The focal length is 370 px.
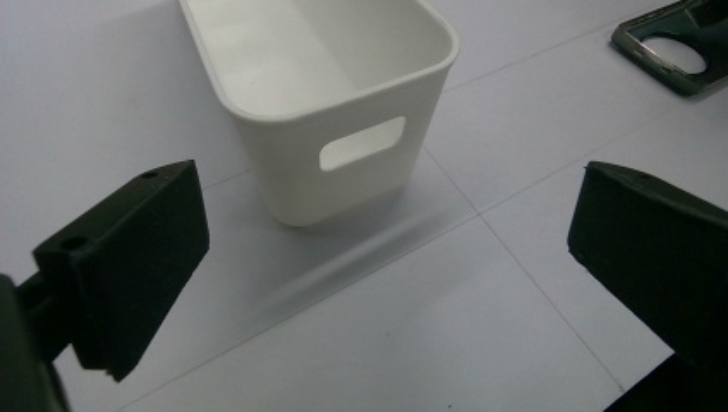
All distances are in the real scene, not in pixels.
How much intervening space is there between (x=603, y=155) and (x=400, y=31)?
16.1 cm

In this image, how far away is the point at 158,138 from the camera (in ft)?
0.784

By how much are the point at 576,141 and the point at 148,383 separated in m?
0.281

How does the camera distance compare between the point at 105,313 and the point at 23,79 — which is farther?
the point at 23,79

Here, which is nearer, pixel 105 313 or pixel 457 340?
pixel 105 313

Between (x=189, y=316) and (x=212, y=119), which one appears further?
(x=212, y=119)

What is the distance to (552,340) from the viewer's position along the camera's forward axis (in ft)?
0.598

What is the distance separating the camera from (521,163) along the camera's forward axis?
0.238 m

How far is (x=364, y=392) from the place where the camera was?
0.167m

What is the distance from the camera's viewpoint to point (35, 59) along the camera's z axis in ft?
0.894

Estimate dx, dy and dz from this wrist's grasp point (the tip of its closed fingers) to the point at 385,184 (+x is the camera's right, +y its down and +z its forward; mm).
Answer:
(7, -7, 101)

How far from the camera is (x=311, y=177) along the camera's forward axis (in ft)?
0.540

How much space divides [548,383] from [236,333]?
149 millimetres

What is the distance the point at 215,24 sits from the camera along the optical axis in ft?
0.969

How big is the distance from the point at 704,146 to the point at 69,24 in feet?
1.571

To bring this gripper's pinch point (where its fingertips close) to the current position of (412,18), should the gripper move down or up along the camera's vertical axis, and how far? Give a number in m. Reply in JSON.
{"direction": "up", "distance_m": 0.082}

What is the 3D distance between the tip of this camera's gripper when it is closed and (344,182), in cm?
7.7

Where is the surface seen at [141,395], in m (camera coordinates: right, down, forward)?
(-0.098, 0.084, 0.163)

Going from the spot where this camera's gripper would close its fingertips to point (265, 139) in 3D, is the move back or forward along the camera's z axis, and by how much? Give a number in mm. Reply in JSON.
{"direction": "forward", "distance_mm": 26}

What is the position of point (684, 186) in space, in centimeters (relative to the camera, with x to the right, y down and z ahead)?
(20.2, -1.3, 23.3)

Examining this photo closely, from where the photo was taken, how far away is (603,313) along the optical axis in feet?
0.624

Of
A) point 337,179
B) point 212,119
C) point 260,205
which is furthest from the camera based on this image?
point 212,119

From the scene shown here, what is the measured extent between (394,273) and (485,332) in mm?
53

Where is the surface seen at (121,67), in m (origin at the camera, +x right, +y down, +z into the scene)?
(-0.179, -0.102, 0.272)

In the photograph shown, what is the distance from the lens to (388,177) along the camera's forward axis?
20.3 centimetres

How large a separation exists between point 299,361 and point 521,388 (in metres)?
0.103

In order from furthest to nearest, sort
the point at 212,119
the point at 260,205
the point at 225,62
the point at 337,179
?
the point at 225,62
the point at 212,119
the point at 260,205
the point at 337,179
